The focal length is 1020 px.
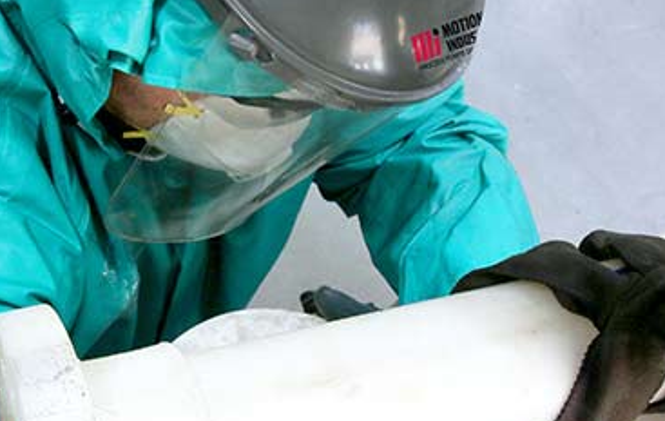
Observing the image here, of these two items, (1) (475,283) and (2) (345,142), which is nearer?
(1) (475,283)

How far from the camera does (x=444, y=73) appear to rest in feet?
2.87

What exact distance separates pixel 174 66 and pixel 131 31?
45 mm

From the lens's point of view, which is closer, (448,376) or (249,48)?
(448,376)

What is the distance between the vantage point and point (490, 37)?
80.6 inches

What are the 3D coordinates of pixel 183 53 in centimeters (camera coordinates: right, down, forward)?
(-12, -12, 81)

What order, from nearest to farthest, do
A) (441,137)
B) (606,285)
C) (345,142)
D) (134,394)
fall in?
(134,394) < (606,285) < (345,142) < (441,137)

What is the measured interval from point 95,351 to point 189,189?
24cm

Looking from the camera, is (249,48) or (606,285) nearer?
(606,285)

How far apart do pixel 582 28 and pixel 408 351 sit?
5.70 ft

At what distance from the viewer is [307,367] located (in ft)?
1.55

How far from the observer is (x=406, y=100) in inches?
33.2

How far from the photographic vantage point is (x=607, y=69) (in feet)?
6.63

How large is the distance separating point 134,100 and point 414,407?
1.75 ft

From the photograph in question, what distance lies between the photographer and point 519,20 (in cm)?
209

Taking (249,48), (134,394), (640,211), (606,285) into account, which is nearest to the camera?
(134,394)

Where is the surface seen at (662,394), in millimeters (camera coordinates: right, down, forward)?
(179, 100, 548)

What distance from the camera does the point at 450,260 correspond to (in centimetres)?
111

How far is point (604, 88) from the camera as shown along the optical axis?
199 centimetres

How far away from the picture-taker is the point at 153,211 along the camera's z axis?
3.33 ft

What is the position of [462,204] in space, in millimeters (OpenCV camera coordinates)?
(147, -7, 1140)

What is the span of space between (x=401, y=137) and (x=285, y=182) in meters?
0.22

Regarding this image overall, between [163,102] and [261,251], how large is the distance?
1.35ft
